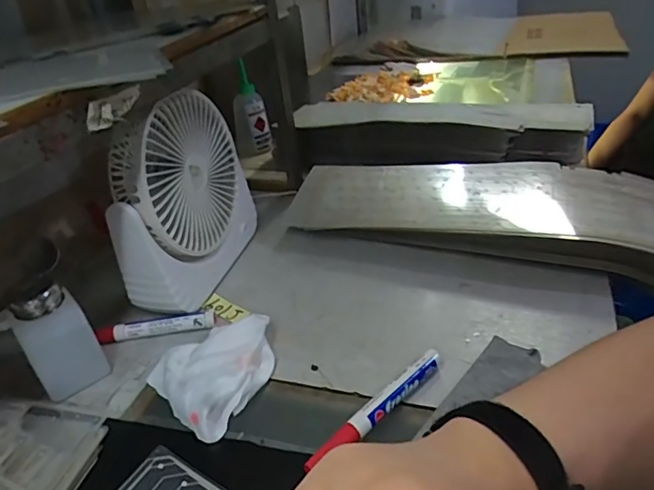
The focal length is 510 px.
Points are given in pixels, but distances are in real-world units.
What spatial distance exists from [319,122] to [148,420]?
53.5 centimetres

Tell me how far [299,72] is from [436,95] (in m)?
0.367

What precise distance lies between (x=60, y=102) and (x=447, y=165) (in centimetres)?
42.6

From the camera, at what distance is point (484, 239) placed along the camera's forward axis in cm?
51.7

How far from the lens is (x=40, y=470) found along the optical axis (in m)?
0.364

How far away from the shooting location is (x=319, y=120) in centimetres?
80.9

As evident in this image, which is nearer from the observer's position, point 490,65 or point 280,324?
point 280,324

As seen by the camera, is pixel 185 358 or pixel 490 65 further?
pixel 490 65

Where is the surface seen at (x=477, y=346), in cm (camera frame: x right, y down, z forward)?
(13.0, 8.8, 44.0)

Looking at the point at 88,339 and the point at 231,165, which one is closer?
the point at 88,339

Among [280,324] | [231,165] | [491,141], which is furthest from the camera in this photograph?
[491,141]

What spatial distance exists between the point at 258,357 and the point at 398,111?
478 millimetres

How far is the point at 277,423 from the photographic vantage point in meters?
0.394

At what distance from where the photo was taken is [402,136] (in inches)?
28.58

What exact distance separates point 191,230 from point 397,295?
21.6 cm

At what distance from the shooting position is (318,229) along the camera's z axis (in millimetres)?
593

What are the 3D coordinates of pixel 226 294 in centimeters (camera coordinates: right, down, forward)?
(-10.8, 5.3, 54.8)

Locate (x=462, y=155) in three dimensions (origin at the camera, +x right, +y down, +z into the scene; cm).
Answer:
(18.7, -12.4, 70.1)

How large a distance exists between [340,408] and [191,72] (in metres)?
0.316

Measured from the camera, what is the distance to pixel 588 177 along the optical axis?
550mm

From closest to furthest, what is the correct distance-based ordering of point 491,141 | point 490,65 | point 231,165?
point 231,165, point 491,141, point 490,65

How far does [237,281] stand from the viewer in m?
0.560

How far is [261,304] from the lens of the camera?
0.523 meters
